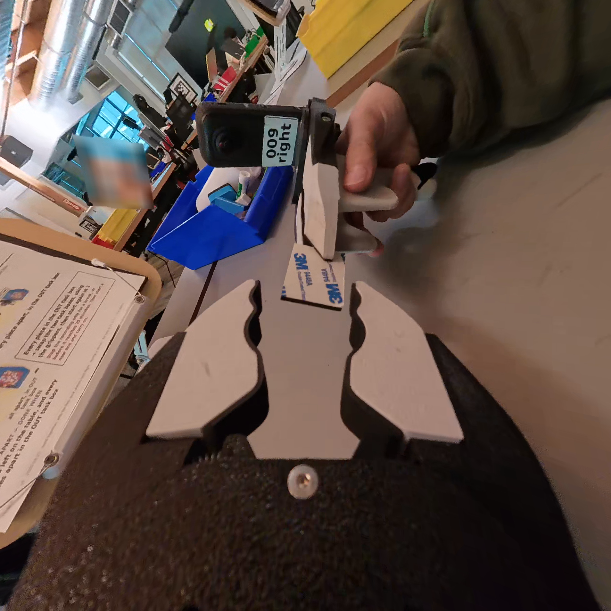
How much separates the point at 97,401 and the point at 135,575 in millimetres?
337

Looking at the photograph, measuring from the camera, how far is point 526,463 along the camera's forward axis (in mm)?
56

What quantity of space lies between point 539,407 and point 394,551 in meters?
0.14

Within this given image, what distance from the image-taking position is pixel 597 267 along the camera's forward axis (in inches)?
5.70

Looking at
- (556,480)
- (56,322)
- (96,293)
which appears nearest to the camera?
(556,480)

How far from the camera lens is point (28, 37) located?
165.92 inches

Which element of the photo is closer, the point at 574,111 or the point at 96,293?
the point at 574,111

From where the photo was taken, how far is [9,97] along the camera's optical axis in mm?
4184

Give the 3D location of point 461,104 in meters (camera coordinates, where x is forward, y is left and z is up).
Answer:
(0.191, -0.116, 0.151)

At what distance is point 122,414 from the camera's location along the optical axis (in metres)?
0.07

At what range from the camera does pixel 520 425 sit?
0.13 meters

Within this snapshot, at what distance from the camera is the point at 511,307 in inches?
6.39

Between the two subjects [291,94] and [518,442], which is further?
[291,94]

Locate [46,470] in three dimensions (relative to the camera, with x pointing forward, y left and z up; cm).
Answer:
(24.6, 24.6, -15.5)

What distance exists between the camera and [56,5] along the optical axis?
390.1cm

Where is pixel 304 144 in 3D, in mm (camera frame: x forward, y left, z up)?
(187, 1, 119)

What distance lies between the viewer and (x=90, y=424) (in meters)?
0.29

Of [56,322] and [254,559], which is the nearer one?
[254,559]

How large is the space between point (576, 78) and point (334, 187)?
0.19 metres

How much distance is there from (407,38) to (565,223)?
0.608ft

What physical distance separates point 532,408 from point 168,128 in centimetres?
501.6

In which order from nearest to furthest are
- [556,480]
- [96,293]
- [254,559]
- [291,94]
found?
1. [254,559]
2. [556,480]
3. [96,293]
4. [291,94]
